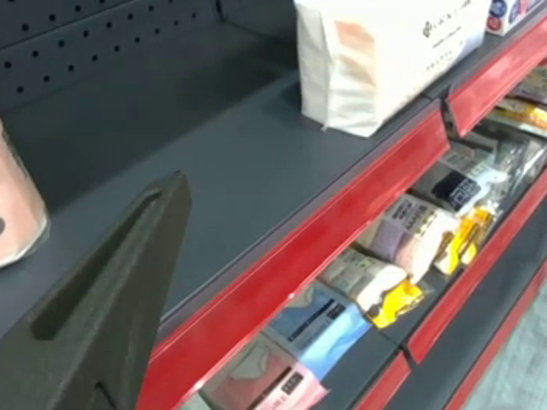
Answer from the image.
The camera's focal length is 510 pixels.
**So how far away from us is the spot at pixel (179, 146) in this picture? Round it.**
The spot at pixel (179, 146) sits 17 inches from the camera.

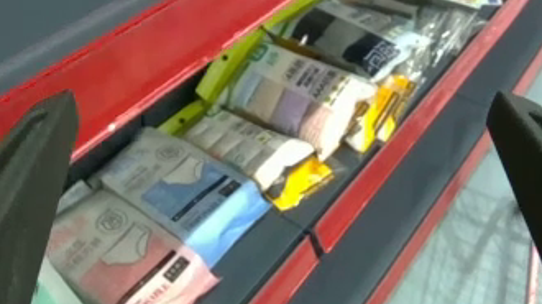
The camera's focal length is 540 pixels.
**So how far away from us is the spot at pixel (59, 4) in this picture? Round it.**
The spot at pixel (59, 4) sits 10 inches from the camera.

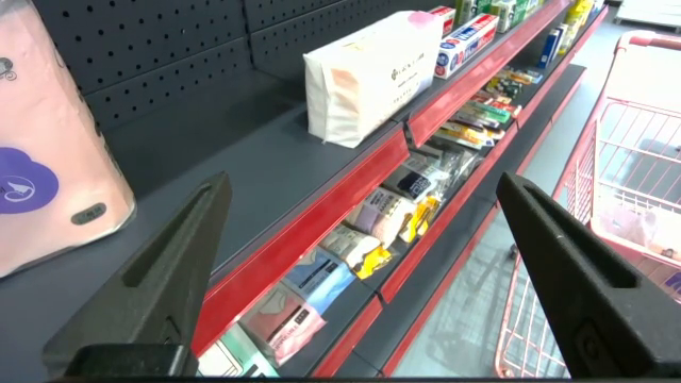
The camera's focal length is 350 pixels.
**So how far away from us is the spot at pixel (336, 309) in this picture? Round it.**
The spot at pixel (336, 309) sits 29 inches from the camera.

